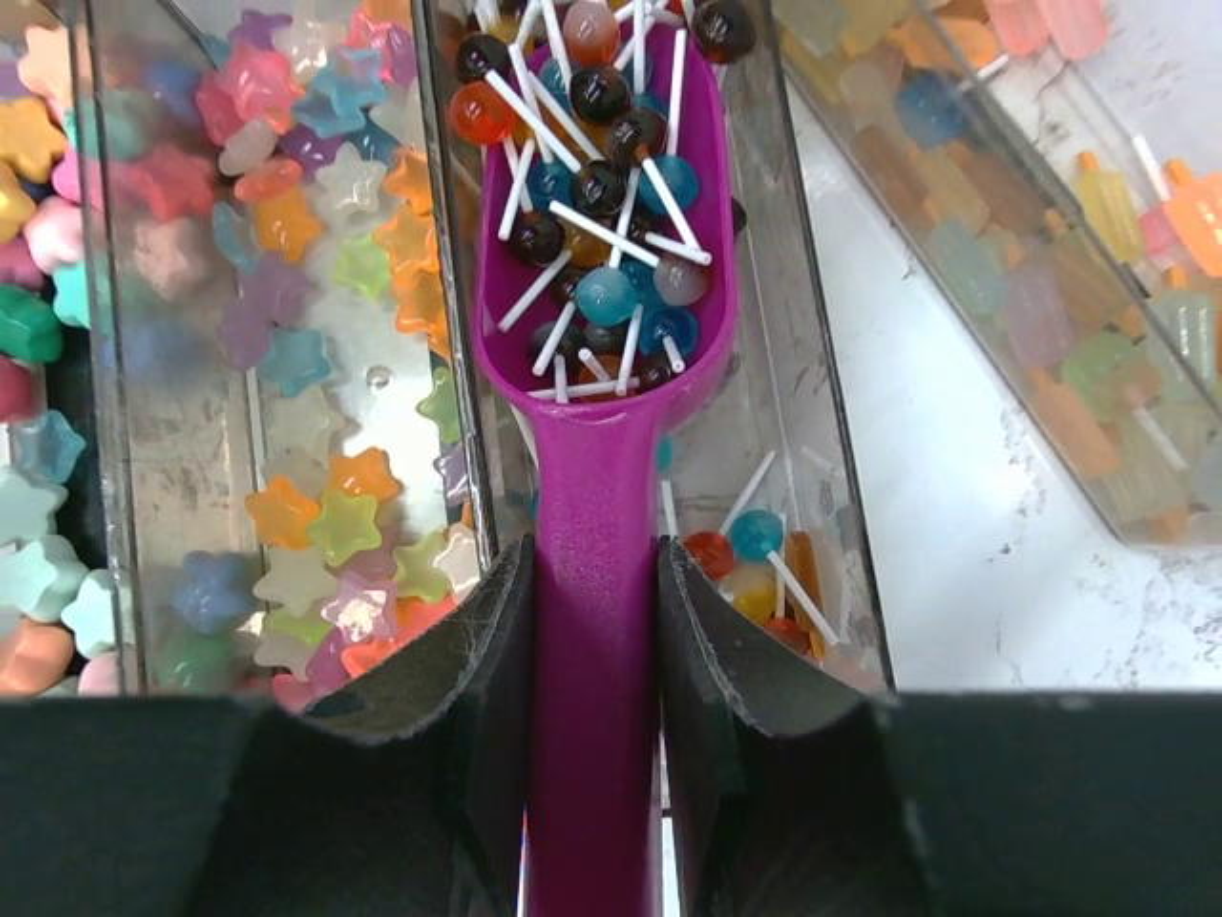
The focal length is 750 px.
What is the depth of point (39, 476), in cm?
21.3
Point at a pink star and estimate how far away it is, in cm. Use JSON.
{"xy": [260, 86], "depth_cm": 21.0}
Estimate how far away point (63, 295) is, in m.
0.211
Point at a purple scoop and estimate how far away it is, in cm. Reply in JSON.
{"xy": [592, 812], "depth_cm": 11.5}
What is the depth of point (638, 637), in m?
0.124
